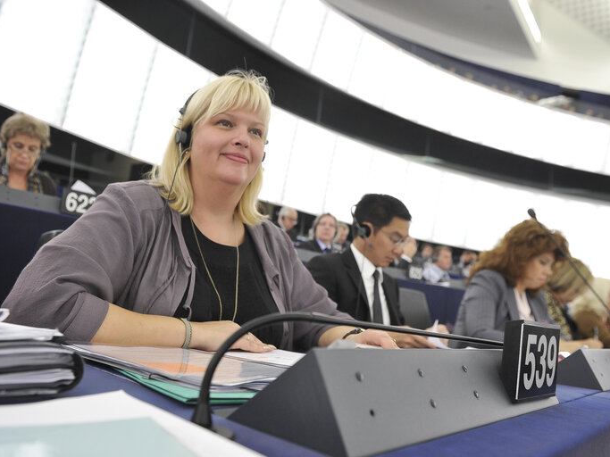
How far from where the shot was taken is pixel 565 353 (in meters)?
1.30

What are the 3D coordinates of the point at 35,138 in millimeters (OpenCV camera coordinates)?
(-1761, -586, 3342)

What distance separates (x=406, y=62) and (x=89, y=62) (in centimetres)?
768

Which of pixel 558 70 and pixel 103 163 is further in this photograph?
pixel 558 70

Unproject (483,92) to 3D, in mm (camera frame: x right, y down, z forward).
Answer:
(4599, -3506, 13006)

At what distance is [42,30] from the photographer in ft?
18.7

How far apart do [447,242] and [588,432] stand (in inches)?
517

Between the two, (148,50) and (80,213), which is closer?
(80,213)

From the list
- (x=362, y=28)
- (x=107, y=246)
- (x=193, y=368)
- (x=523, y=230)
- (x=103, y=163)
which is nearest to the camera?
(x=193, y=368)

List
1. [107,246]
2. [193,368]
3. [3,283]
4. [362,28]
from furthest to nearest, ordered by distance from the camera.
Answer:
[362,28] → [3,283] → [107,246] → [193,368]

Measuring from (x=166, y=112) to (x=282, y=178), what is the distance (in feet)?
9.91

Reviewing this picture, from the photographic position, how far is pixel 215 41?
8.42 meters

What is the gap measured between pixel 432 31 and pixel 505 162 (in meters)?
3.93

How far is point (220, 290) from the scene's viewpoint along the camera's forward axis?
1.26 meters

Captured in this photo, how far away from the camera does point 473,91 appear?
1288 centimetres

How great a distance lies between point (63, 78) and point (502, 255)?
5.56 metres

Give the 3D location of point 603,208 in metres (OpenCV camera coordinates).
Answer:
(8.44, -0.57, 14.24)

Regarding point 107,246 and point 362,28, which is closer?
point 107,246

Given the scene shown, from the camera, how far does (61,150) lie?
6289 millimetres

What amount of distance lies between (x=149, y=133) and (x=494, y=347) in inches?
278

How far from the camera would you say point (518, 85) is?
45.3ft

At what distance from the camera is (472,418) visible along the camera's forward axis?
0.54 metres

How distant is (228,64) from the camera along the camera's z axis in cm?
860
